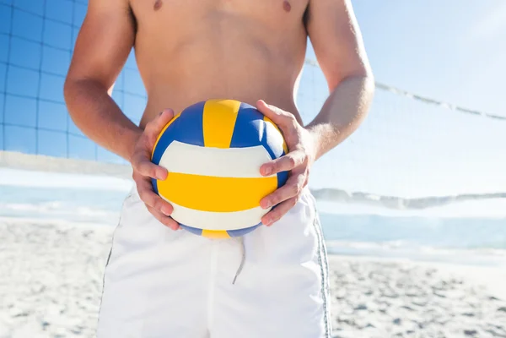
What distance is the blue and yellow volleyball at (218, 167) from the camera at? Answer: ~92.2 centimeters
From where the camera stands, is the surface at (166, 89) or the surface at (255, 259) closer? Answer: the surface at (255, 259)
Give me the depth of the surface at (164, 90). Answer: ~121.6 centimeters
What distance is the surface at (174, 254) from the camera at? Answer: ~106.2 centimeters
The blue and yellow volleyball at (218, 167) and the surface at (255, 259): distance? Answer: ~21.4 centimeters
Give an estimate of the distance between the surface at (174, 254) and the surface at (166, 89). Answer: ~34.3 centimeters
